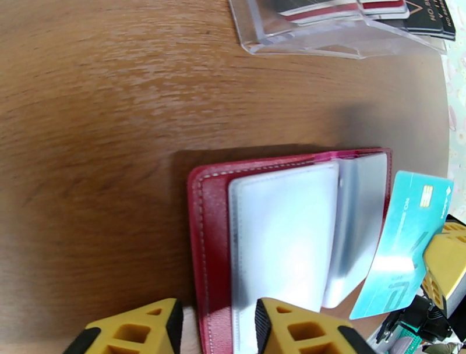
<question>from the fingertips to the teal card, what's the x, y, z offset in cm? axes are x right, y down, z forward.</question>
<answer>[9.0, -1.6, 0.7]</answer>
